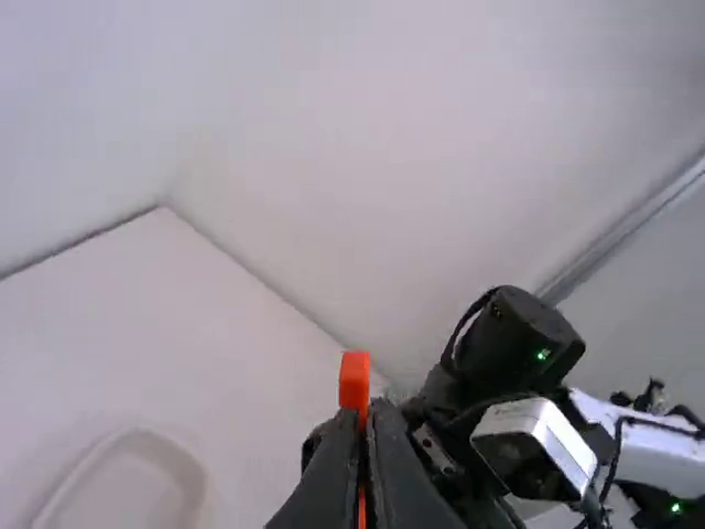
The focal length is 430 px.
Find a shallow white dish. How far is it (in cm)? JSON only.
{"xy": [138, 482], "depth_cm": 51.5}
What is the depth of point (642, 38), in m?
0.77
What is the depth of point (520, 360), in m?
0.27
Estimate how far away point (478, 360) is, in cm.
28.6
